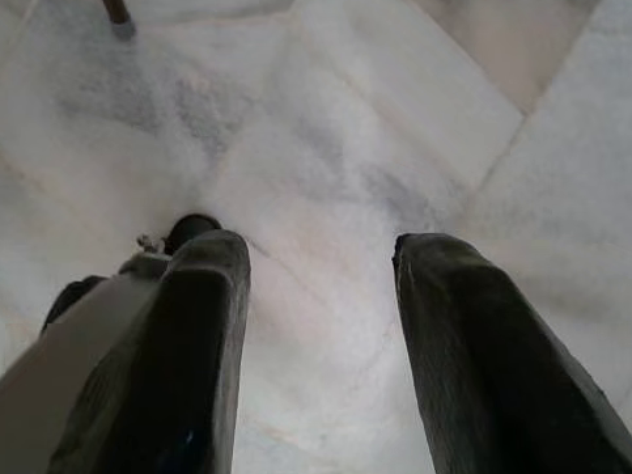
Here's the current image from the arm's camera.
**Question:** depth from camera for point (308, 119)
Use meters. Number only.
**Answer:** 0.625

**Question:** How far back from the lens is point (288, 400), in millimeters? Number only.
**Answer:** 670

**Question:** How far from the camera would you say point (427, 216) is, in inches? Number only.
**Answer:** 25.8

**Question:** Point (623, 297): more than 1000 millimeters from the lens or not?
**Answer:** No

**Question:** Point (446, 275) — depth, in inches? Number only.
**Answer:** 3.0

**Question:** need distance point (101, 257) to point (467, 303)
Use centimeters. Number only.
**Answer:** 61.3

